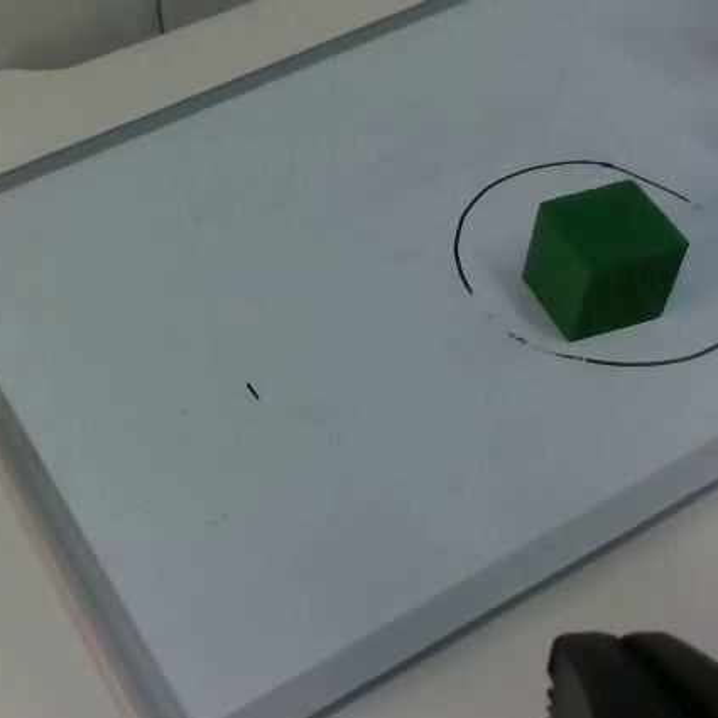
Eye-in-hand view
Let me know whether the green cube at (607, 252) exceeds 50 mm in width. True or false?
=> true
